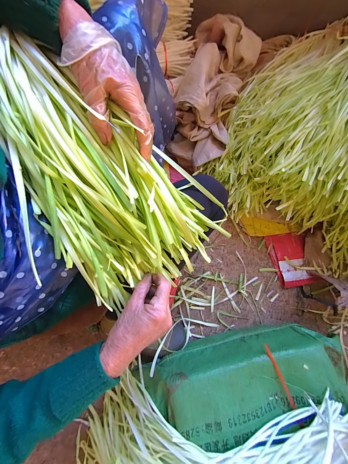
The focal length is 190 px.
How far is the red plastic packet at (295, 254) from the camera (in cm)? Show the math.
Endpoints: (282, 234), (298, 286)
True span: about 16.9 cm
Apparent span = sqrt((298 - 282)^2 + (286 - 234)^2) = 54 px
Depth = focal length * true span / apparent span = 190 * 16.9 / 54 = 59.5 cm
